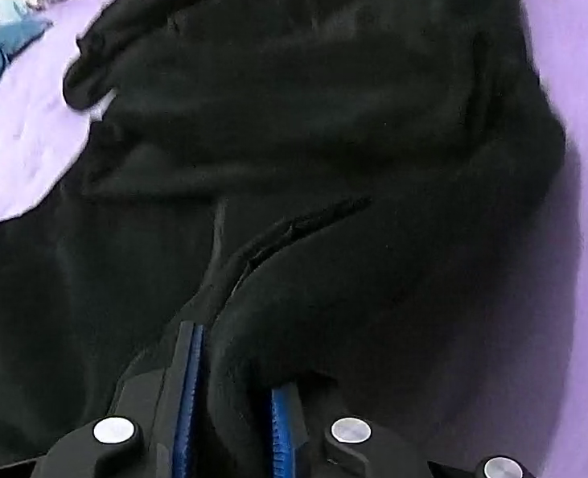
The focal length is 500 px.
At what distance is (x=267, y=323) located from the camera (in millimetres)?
114

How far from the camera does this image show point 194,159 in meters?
0.43

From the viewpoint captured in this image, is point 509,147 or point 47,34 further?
point 47,34

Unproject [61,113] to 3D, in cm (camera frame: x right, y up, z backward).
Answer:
(-40.6, 22.1, -78.6)

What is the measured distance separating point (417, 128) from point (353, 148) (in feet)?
0.15

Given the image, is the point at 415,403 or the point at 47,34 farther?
the point at 47,34

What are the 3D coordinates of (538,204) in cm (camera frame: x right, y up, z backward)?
(13.1, 1.7, -24.1)

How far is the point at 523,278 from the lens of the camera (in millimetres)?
229

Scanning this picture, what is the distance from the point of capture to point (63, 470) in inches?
2.67

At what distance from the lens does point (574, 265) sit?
0.22 meters

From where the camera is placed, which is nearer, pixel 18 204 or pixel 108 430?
pixel 108 430

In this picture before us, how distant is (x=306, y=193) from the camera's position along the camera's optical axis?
1.142 feet

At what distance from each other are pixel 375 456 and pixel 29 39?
1.63 meters

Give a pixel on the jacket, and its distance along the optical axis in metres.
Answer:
(318, 97), 0.364 metres

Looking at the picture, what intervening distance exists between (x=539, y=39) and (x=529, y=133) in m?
0.13

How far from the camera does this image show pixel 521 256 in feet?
0.77

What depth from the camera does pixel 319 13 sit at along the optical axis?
1.677ft

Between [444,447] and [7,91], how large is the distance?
4.312 ft
